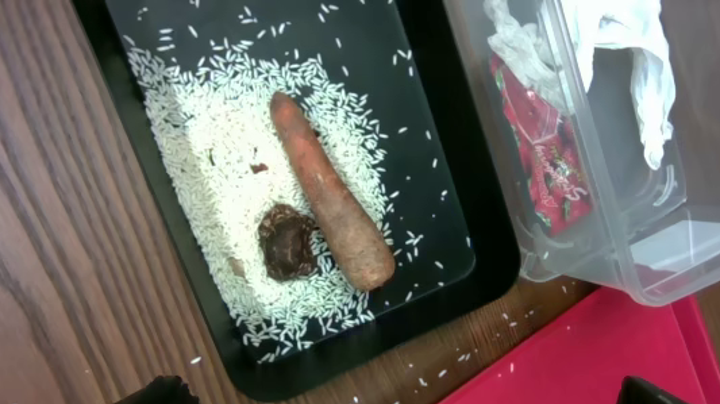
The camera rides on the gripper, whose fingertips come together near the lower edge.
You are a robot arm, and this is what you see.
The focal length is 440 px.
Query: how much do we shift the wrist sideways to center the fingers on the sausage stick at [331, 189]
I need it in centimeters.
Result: 4.2 cm left
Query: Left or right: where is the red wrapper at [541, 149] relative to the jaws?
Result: right
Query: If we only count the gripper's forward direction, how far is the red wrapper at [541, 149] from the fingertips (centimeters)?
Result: 24.1 cm
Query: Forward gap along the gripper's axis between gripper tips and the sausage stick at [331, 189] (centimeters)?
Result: 17.0 cm
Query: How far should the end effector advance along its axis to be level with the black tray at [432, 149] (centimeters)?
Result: 22.9 cm
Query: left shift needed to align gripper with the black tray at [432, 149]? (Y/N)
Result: N
